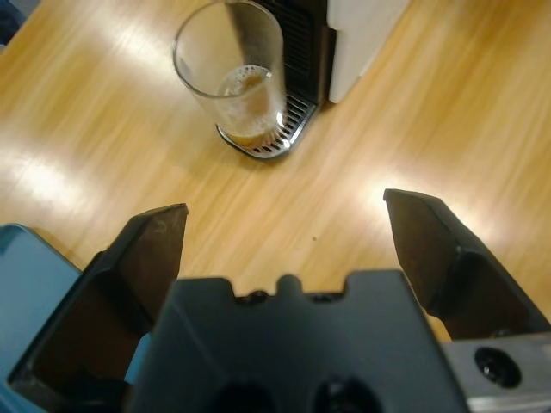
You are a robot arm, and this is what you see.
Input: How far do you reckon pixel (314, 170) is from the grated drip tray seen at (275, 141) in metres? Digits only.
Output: 0.050
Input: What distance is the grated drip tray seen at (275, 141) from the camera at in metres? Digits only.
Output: 0.241
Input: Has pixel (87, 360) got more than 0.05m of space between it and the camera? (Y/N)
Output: Y
